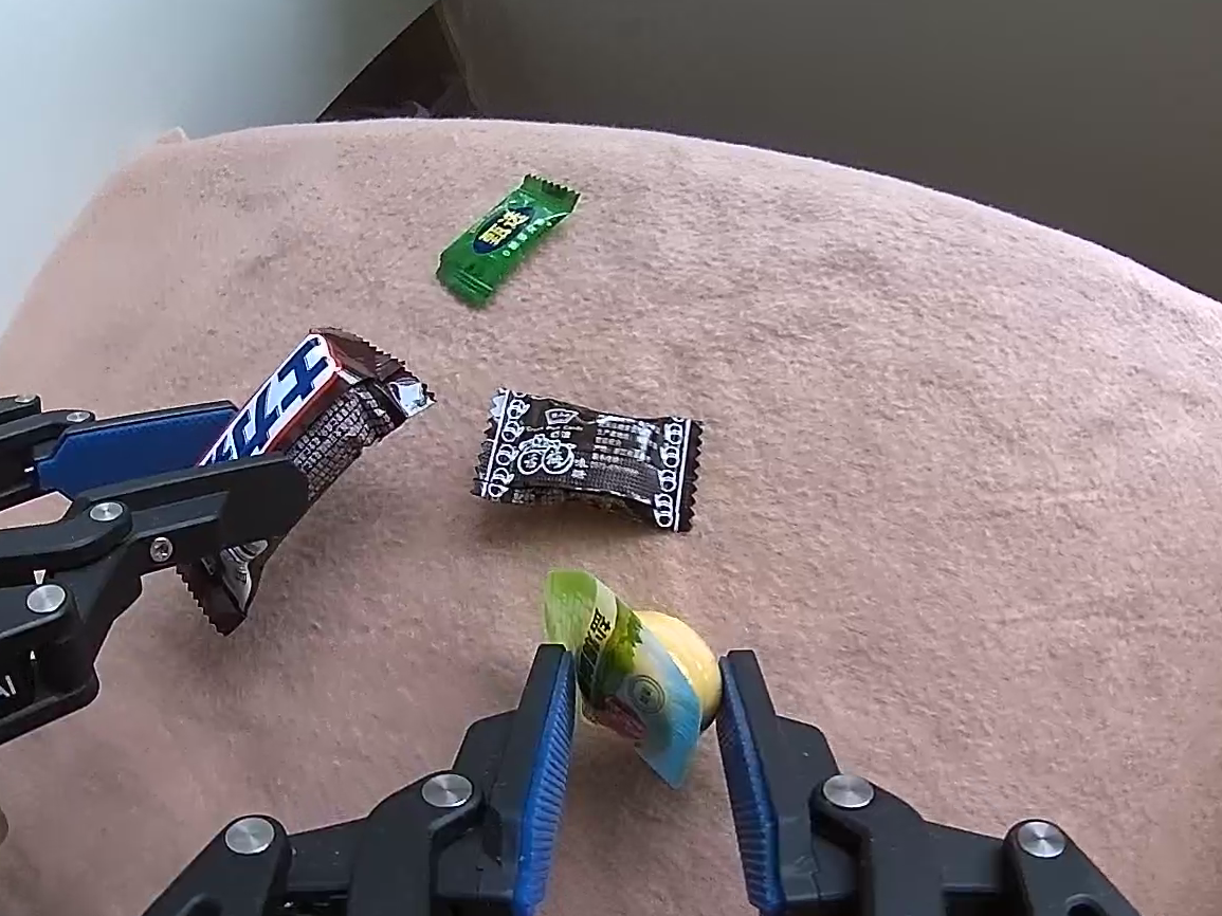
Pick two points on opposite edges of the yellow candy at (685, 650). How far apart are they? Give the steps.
True size ≈ 1.9 cm
Edges: (662, 612), (719, 706)
Apparent size = √((719 - 662)² + (706 - 612)²) = 110 px
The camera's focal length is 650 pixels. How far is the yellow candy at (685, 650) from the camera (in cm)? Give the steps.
Depth = focal length × true size / apparent size = 650 × 1.9 / 110 = 11.2 cm
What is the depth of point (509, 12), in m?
0.560
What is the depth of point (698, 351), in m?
0.165
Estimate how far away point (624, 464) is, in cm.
14.8
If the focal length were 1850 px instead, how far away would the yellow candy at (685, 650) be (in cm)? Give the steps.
Depth = focal length × true size / apparent size = 1850 × 1.9 / 110 = 32.0 cm
